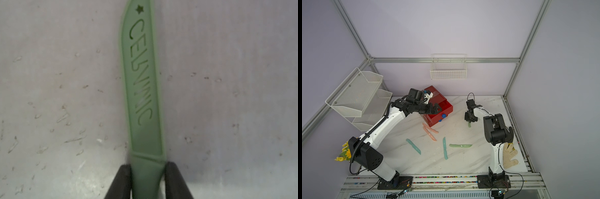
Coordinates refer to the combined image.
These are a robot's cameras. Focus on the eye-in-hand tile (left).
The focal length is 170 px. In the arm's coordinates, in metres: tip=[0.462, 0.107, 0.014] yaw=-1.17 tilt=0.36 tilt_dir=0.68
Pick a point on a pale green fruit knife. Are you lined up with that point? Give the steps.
Pale green fruit knife: pixel (142, 74)
Spot straight below the gripper: (146, 174)
Offset right in the picture ≈ -0.003 m
Offset up in the picture ≈ 0.052 m
Picture right, in the arm's axes = (cos(yaw), sin(yaw)) = (cos(-1.17), sin(-1.17)) = (0.390, -0.921)
Picture up, in the arm's axes = (-sin(yaw), cos(yaw)) = (0.921, 0.390)
Move = offset right × picture right + offset up × picture up = -0.003 × (0.390, -0.921) + 0.052 × (0.921, 0.390) = (0.047, 0.023) m
New position = tip + move = (0.462, 0.107) + (0.047, 0.023) = (0.509, 0.130) m
Distance to move = √(0.047² + 0.023²) = 0.052 m
Lined up (within 0.02 m)? 0.052 ≥ 0.02, so no
